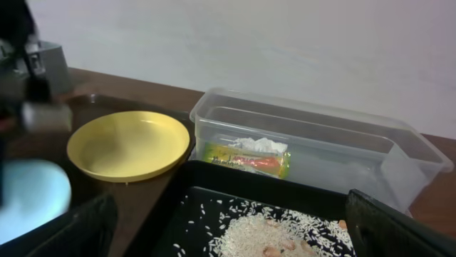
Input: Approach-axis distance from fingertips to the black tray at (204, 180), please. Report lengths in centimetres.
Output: 19.0 centimetres
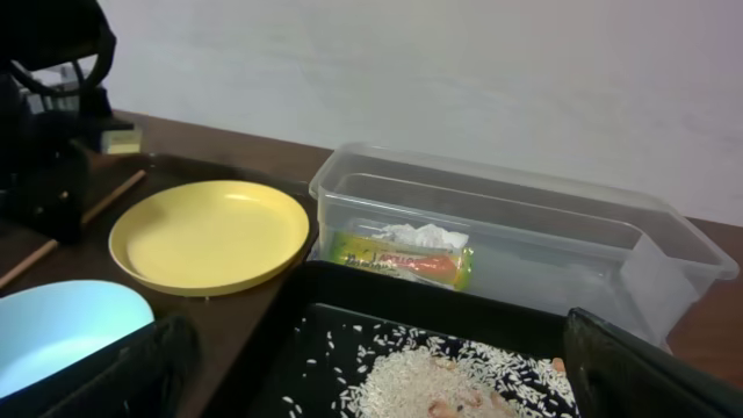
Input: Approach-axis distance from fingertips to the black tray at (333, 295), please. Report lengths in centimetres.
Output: 19.0 centimetres
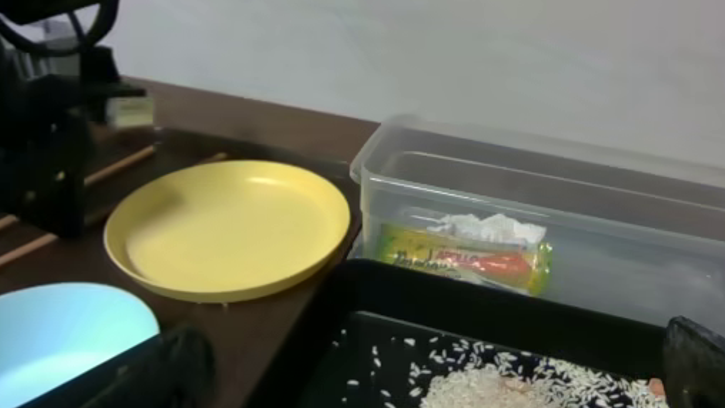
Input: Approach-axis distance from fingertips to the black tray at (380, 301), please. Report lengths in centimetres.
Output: 19.0 centimetres
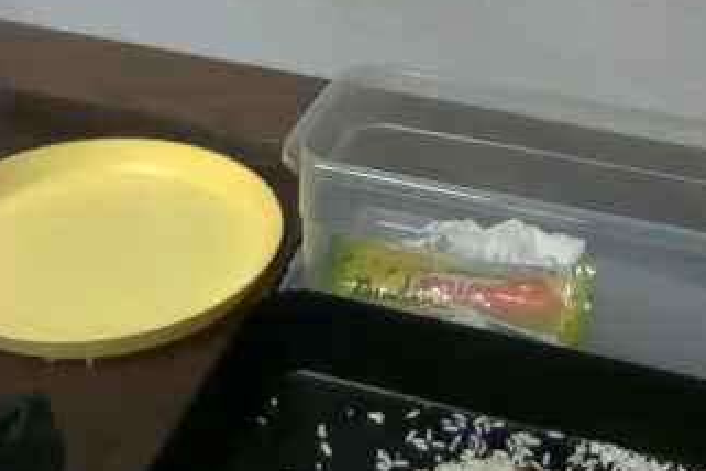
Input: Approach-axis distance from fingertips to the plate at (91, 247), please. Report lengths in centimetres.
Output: 26.4 centimetres
